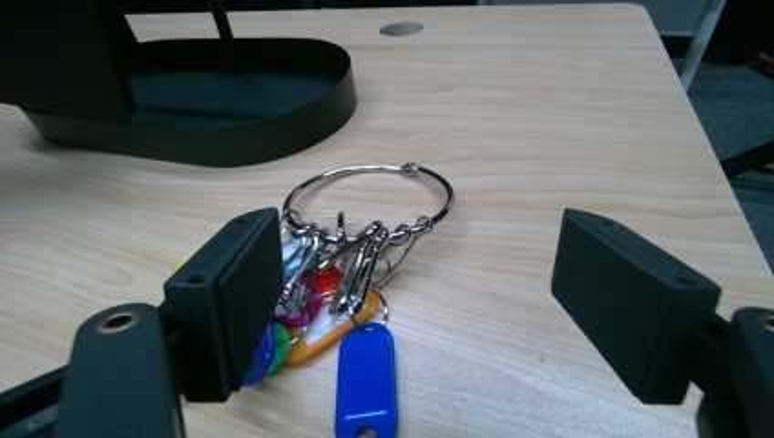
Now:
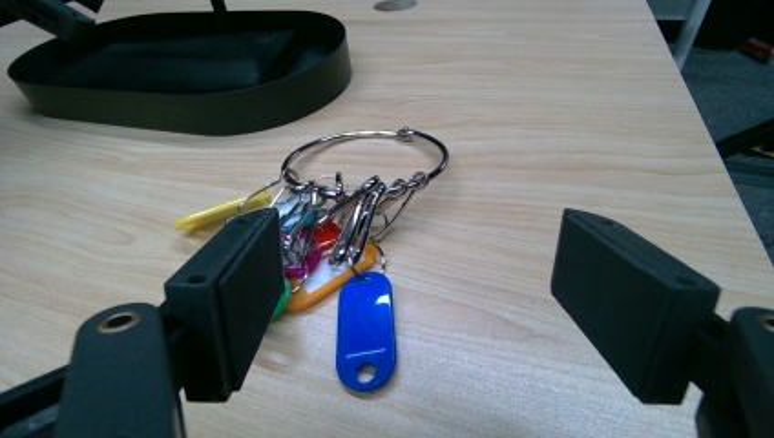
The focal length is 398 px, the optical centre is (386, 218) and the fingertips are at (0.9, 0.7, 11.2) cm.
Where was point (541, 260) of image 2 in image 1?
[548, 310]
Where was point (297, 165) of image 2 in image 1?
[299, 202]
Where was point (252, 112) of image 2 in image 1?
[256, 143]
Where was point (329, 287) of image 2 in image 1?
[329, 338]
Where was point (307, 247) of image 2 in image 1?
[307, 294]
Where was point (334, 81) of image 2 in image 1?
[339, 112]
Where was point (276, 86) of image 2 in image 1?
[280, 118]
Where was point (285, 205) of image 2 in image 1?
[287, 246]
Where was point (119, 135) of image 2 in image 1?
[123, 166]
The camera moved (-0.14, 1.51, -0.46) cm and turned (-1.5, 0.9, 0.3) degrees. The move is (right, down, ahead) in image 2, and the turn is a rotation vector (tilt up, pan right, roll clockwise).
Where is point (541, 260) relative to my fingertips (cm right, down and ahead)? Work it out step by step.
Match in image 1: (548, 310)
Lens distortion: small
With the camera's turn undone = (548, 310) rotated by (1.5, -0.9, -0.3) degrees = (540, 298)
Shift in y = 298 - 260 = 38 px
Pixels from centre = 298 - 218 = 80 px
Depth = (focal length * move down - pixels from centre * move ahead) / shift = (398 * 1.51 - 80 * (-0.46)) / 38 = (600.98 - (-36.8)) / 38 = 637.78 / 38 = 16.8 cm
Right of the camera = (x - centre x) * depth / focal length = (541 - 386) * 16.8 / 398 = 6.5 cm
Down from the camera = (y - centre y) * depth / focal length = (260 - 218) * 16.8 / 398 = 1.8 cm
Offset = (right, down, depth) - fingertips = (6.5, 1.8, 16.8) - (0.9, 0.7, 11.2) = (5.6, 1.1, 5.6) cm
Between the fingers? no
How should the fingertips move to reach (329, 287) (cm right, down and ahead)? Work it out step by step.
Match in image 1: (329, 338)
Lens distortion: small
With the camera's turn undone = (329, 338) rotated by (1.5, -0.9, -0.3) degrees = (324, 327)
Shift in y = 327 - 287 = 40 px
Pixels from centre = 327 - 218 = 109 px
Depth = (focal length * move down - pixels from centre * move ahead) / shift = (398 * 1.51 - 109 * (-0.46)) / 40 = (600.98 - (-50.14)) / 40 = 651.12 / 40 = 16.3 cm
Right of the camera = (x - centre x) * depth / focal length = (329 - 386) * 16.3 / 398 = -2.3 cm
Down from the camera = (y - centre y) * depth / focal length = (287 - 218) * 16.3 / 398 = 2.8 cm
Offset = (right, down, depth) - fingertips = (-2.3, 2.8, 16.3) - (0.9, 0.7, 11.2) = (-3.2, 2.1, 5.1) cm
Between the fingers? no
